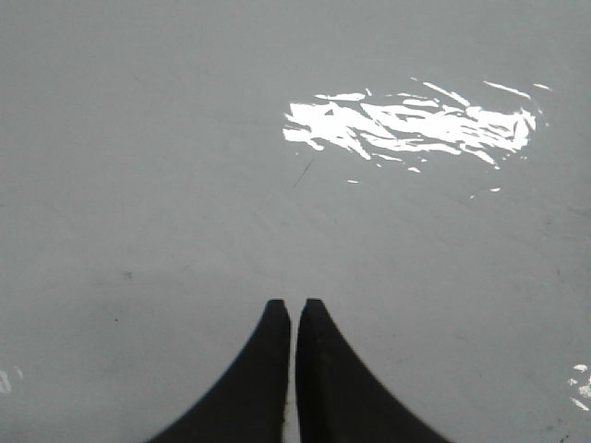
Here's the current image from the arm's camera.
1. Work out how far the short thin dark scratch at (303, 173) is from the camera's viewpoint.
I'd say 8.4 inches.
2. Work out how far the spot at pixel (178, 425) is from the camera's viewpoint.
I'd say 2.5 inches.
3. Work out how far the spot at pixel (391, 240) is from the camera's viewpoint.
I'd say 8.2 inches.
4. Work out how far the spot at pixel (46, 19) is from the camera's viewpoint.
I'd say 9.0 inches.
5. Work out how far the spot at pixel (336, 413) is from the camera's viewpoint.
I'd say 2.7 inches.
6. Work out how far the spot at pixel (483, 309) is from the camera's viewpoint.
I'd say 7.9 inches.
